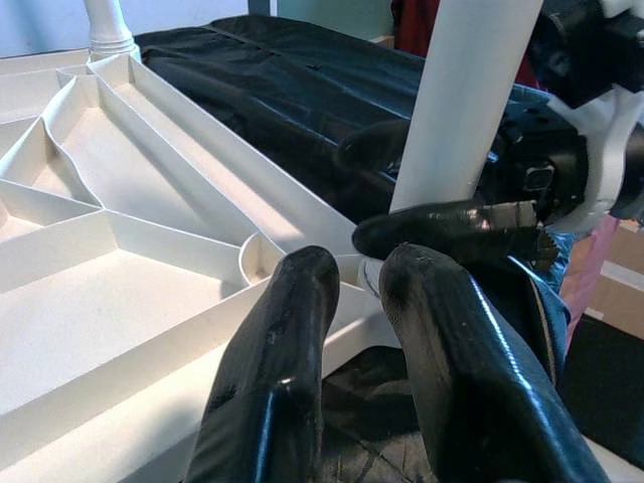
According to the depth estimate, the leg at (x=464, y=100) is fifteen centimetres from the camera.
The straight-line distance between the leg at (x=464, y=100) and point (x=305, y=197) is fourteen centimetres.
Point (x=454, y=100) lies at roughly fifteen centimetres from the camera.
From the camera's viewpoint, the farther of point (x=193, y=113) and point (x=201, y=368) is point (x=193, y=113).
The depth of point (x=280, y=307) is seven centimetres.
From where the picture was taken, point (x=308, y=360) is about six centimetres away.
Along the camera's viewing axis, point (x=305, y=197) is twenty-seven centimetres out.
